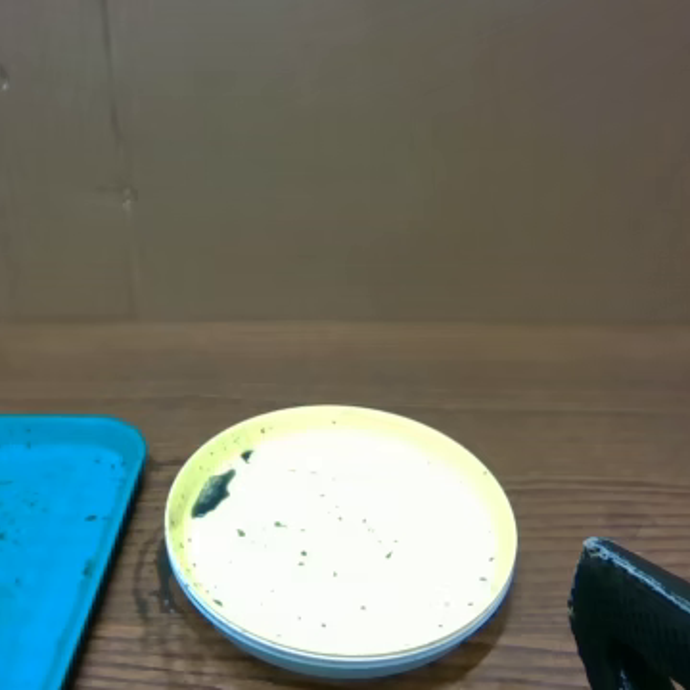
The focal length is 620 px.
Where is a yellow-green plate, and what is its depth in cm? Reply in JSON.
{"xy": [342, 537], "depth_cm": 33.5}
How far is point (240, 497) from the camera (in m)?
0.36
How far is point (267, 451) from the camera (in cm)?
39.1
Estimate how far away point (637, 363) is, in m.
0.52
